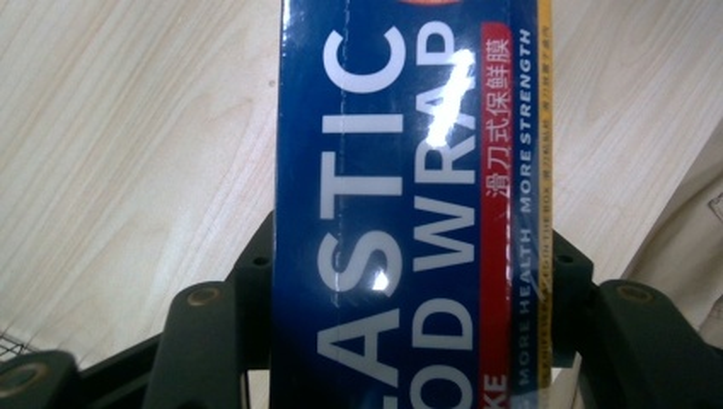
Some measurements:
Question: How much distance lies between the box near (410, 186) and point (628, 21), point to point? If it isn't there, say 'skip'.
Answer: approx. 9.0in

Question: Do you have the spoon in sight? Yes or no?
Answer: no

Question: distance from camera to point (428, 311)?
Answer: approx. 2.6in

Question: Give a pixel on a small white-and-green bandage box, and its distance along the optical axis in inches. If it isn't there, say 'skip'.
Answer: skip

Question: which one closer to camera, point (664, 370) or point (188, 155)?
Answer: point (664, 370)

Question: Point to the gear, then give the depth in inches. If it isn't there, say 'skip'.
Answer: skip

